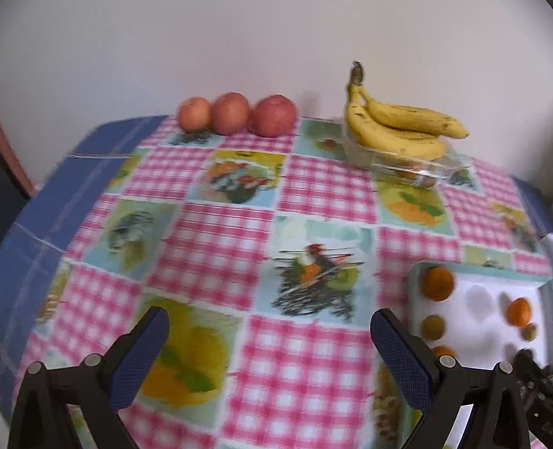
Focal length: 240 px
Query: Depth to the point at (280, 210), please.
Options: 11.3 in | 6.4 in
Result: 11.3 in
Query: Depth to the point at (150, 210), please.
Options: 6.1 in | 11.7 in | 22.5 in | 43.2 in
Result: 11.7 in
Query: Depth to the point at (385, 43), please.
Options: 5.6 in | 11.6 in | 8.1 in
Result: 11.6 in
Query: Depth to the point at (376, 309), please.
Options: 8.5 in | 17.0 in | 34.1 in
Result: 8.5 in
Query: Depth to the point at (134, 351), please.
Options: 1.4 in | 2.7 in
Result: 2.7 in
